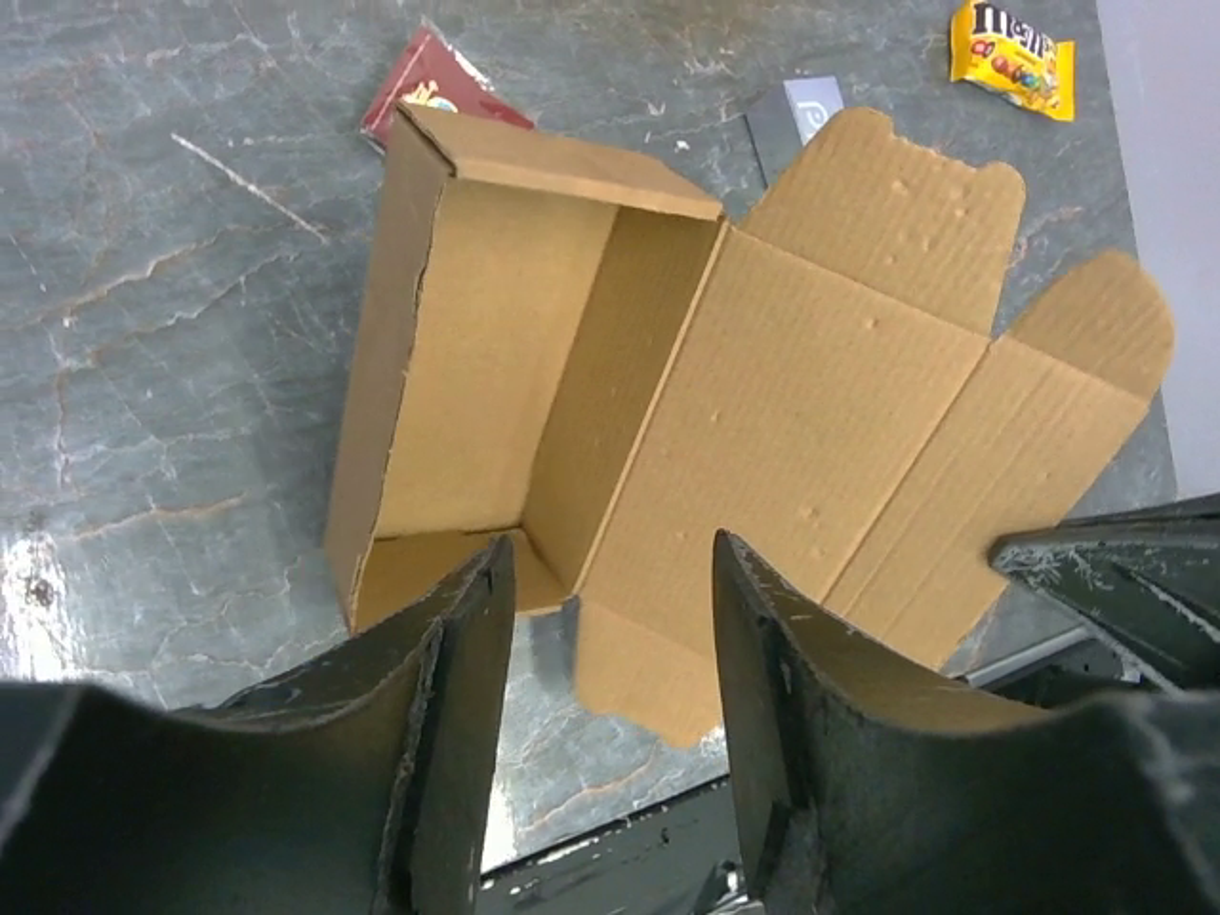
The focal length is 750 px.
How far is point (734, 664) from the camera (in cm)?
12.0
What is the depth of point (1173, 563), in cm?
22.3
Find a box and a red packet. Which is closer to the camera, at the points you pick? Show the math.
Box: pixel (603, 372), depth: about 28.4 cm
Red packet: pixel (429, 75), depth: about 34.4 cm
Depths: 28.4 < 34.4
Closer: box
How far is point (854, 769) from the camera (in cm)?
6.1
